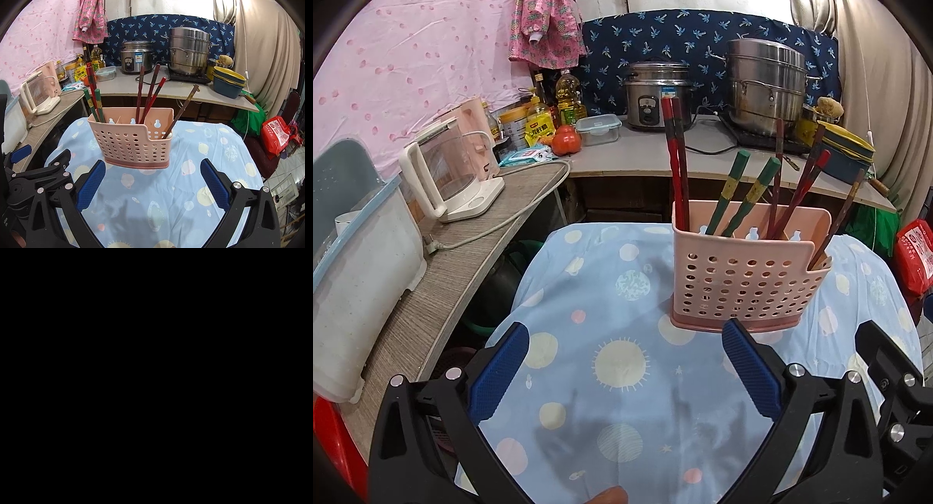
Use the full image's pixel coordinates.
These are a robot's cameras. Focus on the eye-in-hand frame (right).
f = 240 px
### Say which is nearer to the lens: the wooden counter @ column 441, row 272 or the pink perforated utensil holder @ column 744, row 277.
The pink perforated utensil holder

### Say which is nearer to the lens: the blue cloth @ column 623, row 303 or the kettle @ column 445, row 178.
The blue cloth

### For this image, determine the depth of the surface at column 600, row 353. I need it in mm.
271 millimeters

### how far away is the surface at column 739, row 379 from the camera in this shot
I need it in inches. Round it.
9 inches

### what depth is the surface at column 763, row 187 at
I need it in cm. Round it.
13 centimeters

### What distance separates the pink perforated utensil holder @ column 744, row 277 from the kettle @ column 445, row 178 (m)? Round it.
0.56 meters

